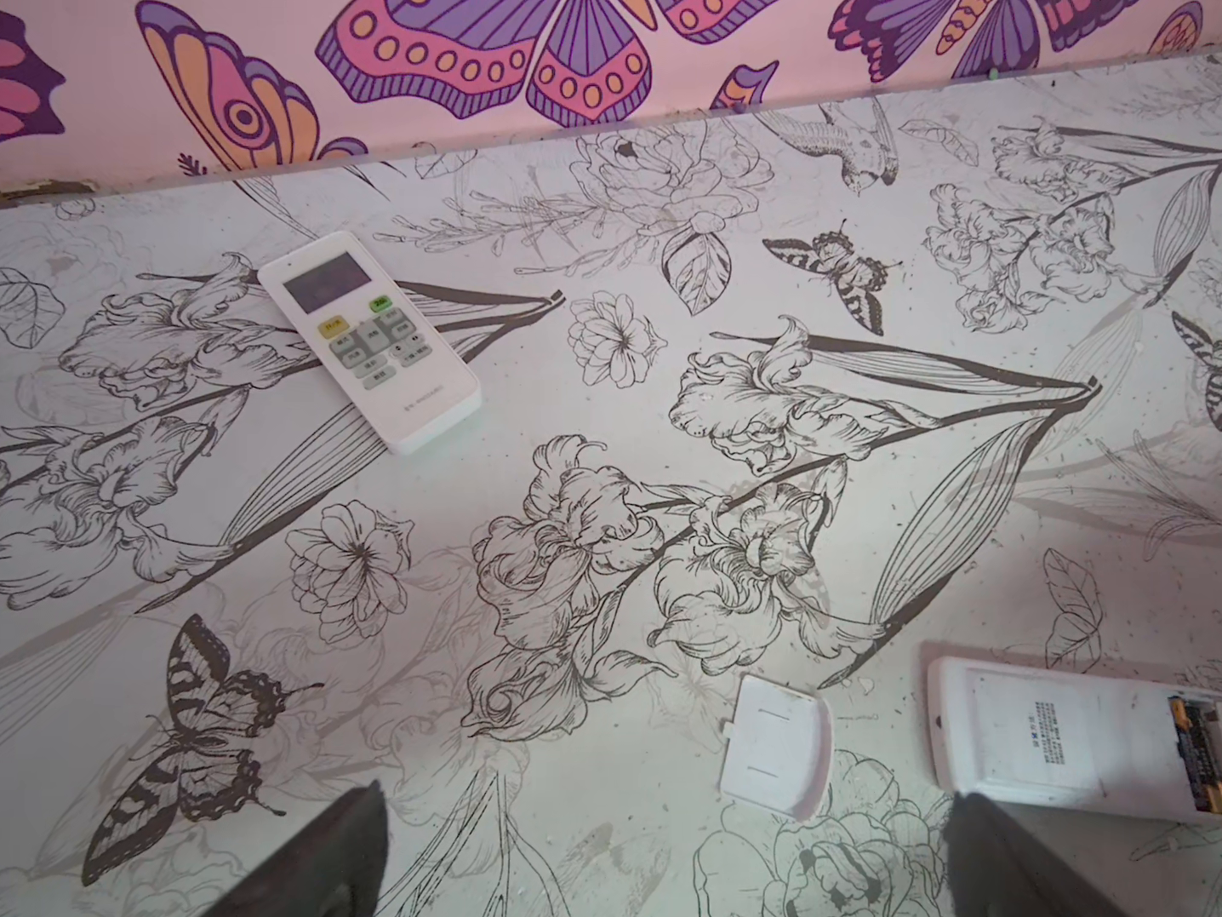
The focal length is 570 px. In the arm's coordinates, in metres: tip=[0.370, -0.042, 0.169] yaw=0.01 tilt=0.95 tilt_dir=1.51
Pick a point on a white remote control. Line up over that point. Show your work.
White remote control: at (1089, 743)
Where the gripper would land: (618, 826)
Error right in the image ≈ 0.210 m
Error up in the image ≈ 0.029 m
Image right, in the arm's axes = (cos(yaw), sin(yaw)) = (cos(0.01), sin(0.01)) = (1.000, 0.010)
Image up, in the arm's axes = (-sin(yaw), cos(yaw)) = (-0.010, 1.000)
Move = error right × image right + error up × image up = 0.210 × (1.000, 0.010) + 0.029 × (-0.010, 1.000) = (0.210, 0.031) m
New position = tip + move = (0.370, -0.042) + (0.210, 0.031) = (0.580, -0.011) m
Distance to move = √(0.210² + 0.031²) = 0.212 m
Lined up before the move (within 0.02 m)? 0.212 ≥ 0.02, so no
